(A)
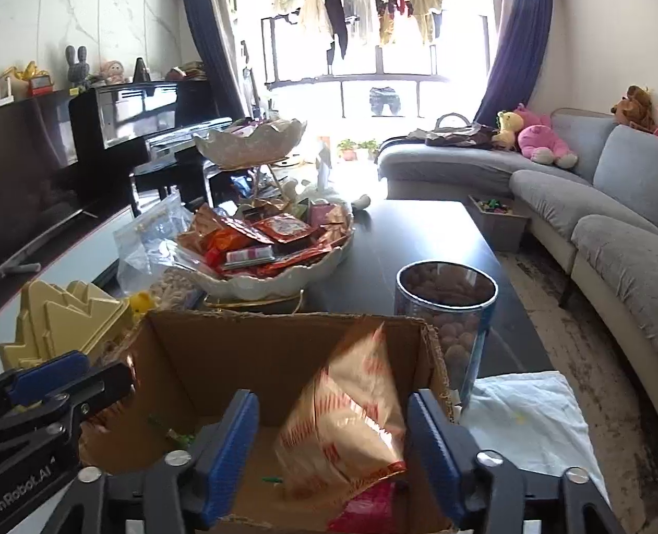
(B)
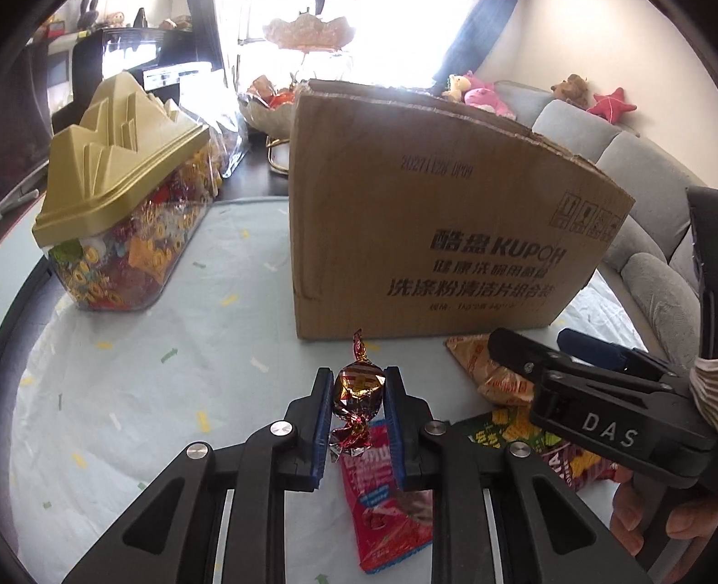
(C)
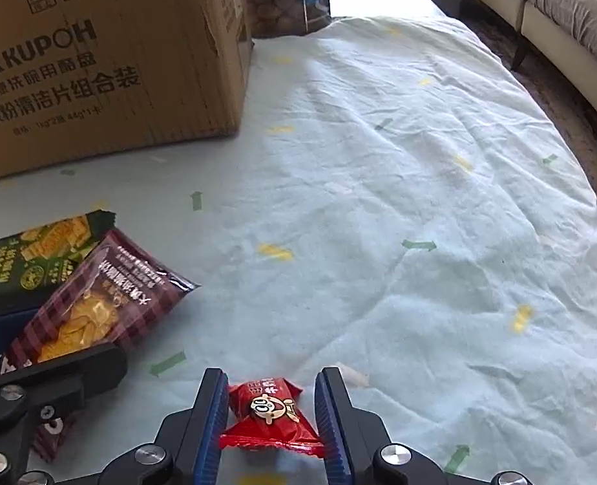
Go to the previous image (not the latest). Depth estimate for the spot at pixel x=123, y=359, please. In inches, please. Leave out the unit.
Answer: 5.9
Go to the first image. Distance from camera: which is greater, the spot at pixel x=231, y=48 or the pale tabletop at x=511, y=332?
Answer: spot at pixel x=231, y=48
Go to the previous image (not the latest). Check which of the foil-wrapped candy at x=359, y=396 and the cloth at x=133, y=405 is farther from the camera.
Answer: cloth
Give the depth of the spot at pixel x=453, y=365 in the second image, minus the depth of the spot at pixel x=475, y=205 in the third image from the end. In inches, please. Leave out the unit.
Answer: -52.6
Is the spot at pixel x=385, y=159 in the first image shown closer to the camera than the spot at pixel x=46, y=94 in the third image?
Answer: Nope
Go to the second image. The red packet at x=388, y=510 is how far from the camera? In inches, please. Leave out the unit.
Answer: 4.1
